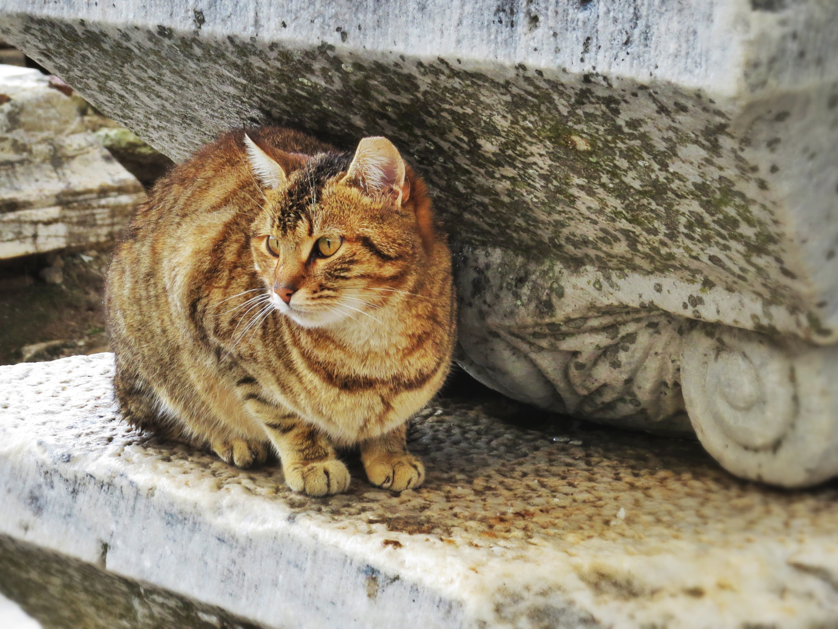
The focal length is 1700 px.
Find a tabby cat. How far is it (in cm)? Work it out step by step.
Position in the image: (286, 308)
Edges: (189, 160), (403, 488)
Size in the image = √((403 − 189)² + (488 − 160)²) = 392 px
Real size ≈ 29.0 cm
Depth = focal length × real size / size in the image = 1700 × 29.0 / 392 = 125.8 cm
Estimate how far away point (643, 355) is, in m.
1.278
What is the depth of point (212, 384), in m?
1.315
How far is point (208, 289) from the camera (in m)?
1.286
